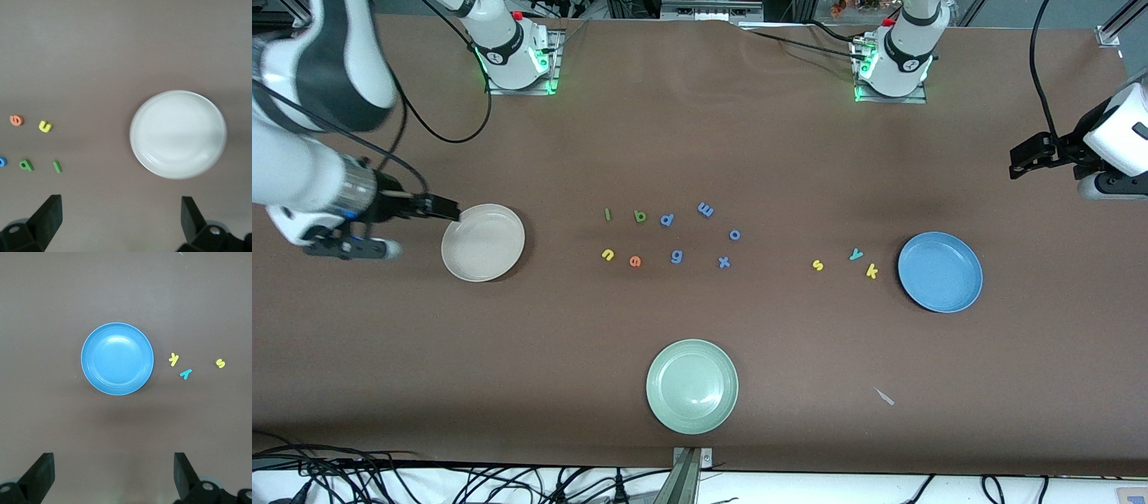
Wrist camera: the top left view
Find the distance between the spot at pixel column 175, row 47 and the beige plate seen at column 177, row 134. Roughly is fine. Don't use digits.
Seven inches
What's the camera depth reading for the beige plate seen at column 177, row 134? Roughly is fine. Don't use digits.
Seventeen inches
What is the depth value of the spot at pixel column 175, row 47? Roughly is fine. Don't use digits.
Fifteen inches
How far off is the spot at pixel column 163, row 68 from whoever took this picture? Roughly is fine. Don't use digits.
Sixteen inches
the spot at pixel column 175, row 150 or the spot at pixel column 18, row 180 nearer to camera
The spot at pixel column 175, row 150
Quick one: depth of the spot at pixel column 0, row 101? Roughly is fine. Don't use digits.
Nineteen inches
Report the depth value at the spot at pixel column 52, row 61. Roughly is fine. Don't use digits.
Seventeen inches
